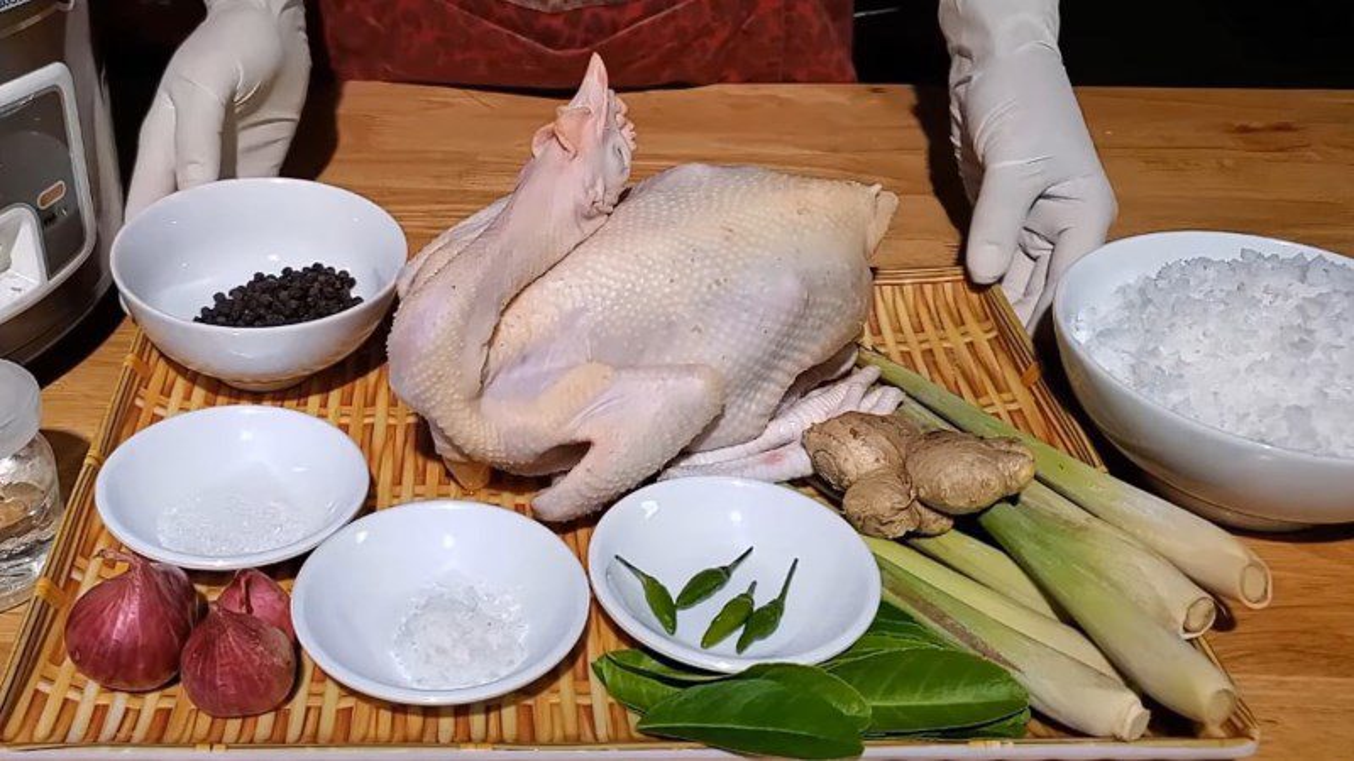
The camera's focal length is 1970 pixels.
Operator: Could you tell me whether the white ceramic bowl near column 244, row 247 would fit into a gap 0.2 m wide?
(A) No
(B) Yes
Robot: (B) Yes
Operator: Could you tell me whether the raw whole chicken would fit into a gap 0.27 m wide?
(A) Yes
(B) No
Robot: (A) Yes
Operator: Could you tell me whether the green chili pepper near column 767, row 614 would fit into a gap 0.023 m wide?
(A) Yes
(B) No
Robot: (A) Yes
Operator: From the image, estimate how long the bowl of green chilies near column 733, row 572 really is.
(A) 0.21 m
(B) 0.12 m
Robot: (B) 0.12 m
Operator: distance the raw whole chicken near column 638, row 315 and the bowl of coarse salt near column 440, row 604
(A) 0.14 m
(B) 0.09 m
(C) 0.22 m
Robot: (A) 0.14 m
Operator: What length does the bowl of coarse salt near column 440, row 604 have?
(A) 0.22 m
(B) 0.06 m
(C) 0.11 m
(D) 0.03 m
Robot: (C) 0.11 m
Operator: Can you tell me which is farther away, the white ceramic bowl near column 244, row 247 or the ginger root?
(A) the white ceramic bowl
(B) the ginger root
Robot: (A) the white ceramic bowl
